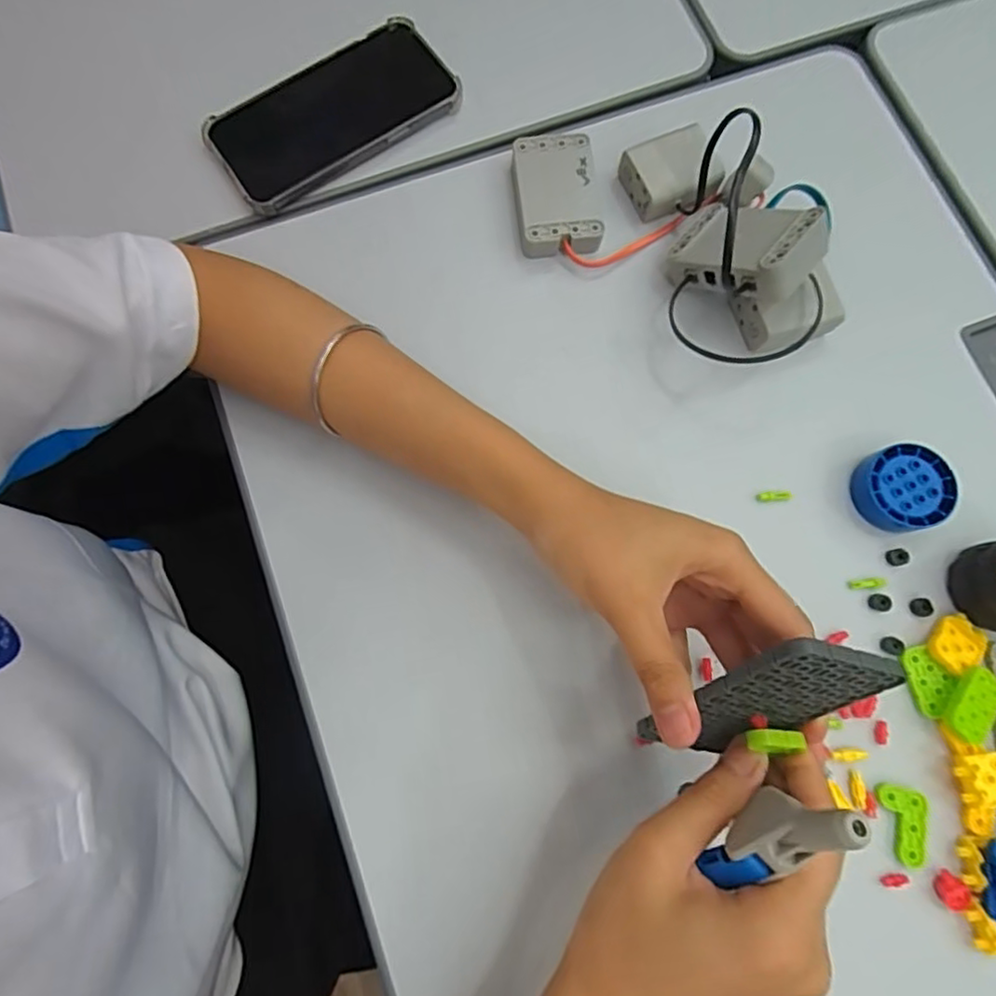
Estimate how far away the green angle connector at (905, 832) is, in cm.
32.3
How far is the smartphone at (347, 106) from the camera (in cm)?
41.4
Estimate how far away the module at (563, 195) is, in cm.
39.8
